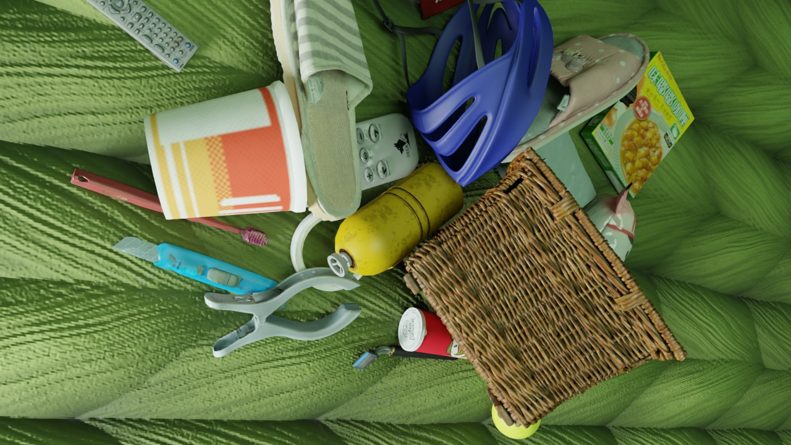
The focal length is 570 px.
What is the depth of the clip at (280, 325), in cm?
60.9
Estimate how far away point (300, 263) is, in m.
0.625
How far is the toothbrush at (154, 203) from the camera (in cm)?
55.4
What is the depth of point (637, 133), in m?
0.802
